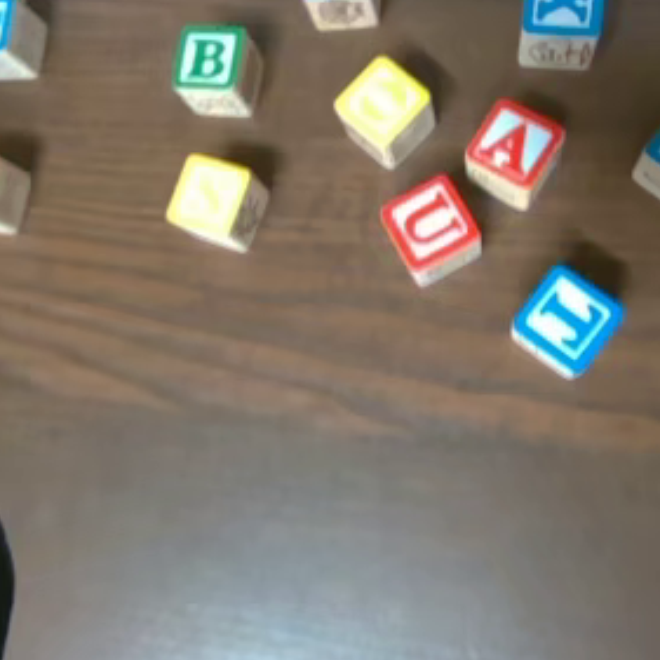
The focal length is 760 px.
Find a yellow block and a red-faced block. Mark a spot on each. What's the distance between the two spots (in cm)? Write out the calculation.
Yellow block: pixel (214, 184), depth ≈ 32.1 cm
Red-faced block: pixel (428, 219), depth ≈ 29.8 cm
Gap across the image ≈ 8.8 cm
Depth gap = 32.1 − 29.8 = 2.3 cm
Distance = √(gap across the image² + depth gap²) = √(8.8² + 2.3²) = 9.1 cm
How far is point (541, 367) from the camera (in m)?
0.307
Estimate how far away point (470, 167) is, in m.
0.308
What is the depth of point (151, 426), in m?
0.337
